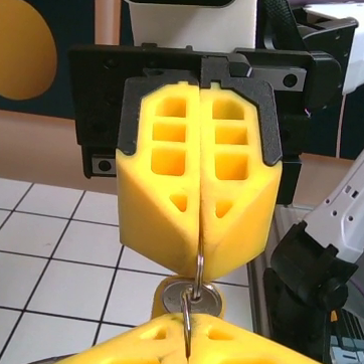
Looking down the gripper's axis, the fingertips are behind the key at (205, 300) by 17 millimeters.
